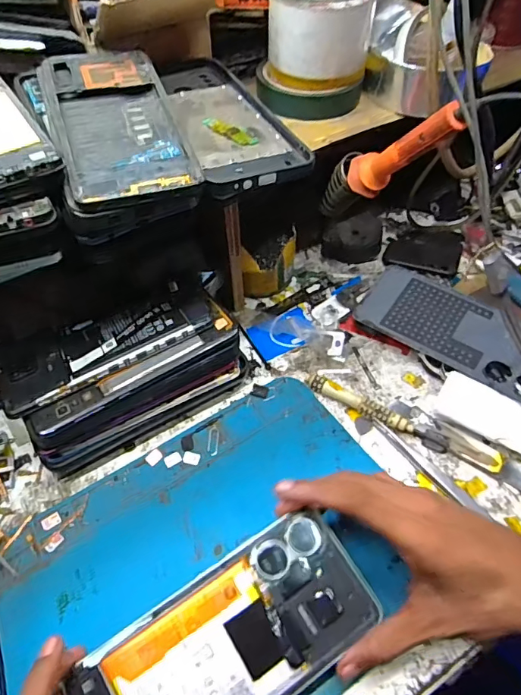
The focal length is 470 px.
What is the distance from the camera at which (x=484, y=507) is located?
13.16 inches

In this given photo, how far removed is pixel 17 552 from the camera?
0.320 metres

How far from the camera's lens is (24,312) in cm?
37.5

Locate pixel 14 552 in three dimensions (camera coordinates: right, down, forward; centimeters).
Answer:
(-17.1, 14.2, 32.1)

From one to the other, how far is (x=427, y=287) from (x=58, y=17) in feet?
1.190

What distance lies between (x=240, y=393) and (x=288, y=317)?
0.093 metres

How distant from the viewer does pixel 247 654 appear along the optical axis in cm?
25.8

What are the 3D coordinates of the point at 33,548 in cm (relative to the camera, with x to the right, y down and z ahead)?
(-15.8, 14.0, 32.3)

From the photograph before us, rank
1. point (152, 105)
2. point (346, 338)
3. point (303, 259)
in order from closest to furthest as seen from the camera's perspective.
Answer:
point (152, 105), point (346, 338), point (303, 259)

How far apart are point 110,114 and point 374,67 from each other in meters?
0.236

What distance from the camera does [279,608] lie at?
0.269 metres

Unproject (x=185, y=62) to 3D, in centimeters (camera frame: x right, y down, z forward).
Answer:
(-6.3, -23.8, 39.0)

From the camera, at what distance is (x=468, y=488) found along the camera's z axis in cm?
34.3

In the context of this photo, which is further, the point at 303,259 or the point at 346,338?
the point at 303,259

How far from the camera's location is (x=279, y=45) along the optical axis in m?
0.375

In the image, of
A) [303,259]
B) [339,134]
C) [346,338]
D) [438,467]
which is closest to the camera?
[438,467]

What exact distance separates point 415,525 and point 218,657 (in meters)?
0.130

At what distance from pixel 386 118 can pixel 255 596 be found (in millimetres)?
382

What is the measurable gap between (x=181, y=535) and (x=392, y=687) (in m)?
0.156

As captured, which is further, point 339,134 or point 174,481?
point 339,134

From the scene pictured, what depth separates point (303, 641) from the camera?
10.39 inches

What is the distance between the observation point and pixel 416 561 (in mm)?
242

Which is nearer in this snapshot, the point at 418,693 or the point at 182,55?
the point at 418,693
